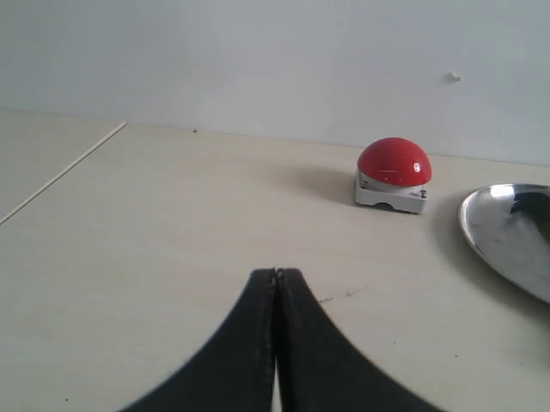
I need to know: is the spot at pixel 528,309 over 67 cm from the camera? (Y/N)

N

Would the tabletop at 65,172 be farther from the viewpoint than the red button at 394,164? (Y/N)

Y

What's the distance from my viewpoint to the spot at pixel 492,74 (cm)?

65.0 cm

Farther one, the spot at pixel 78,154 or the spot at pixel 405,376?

the spot at pixel 78,154

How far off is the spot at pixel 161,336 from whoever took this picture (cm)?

35.7 cm

